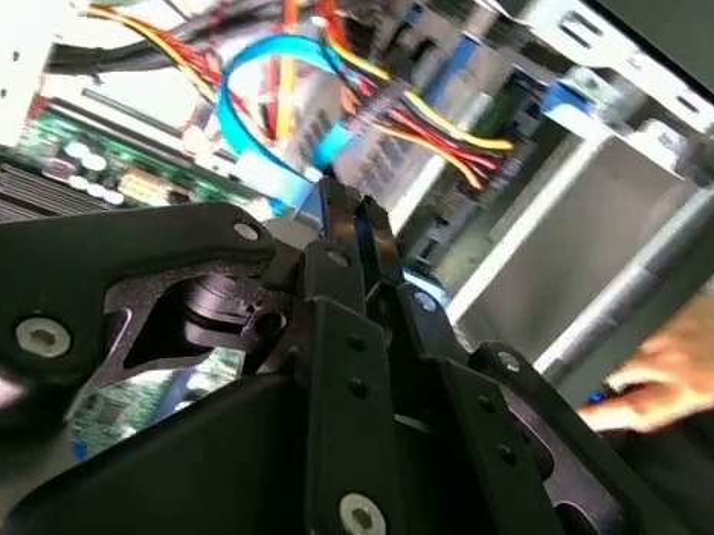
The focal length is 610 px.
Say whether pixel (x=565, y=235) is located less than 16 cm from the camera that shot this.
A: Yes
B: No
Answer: B
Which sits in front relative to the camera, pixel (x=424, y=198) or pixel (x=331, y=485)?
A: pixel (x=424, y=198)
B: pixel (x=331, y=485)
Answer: B
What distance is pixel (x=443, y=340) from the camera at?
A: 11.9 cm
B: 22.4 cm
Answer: A
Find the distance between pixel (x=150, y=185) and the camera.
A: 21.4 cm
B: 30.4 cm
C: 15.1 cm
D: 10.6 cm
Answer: B
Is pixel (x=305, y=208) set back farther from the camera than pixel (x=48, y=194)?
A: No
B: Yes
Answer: A
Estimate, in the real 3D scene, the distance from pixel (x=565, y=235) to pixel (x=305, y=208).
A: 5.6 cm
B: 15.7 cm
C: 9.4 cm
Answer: B
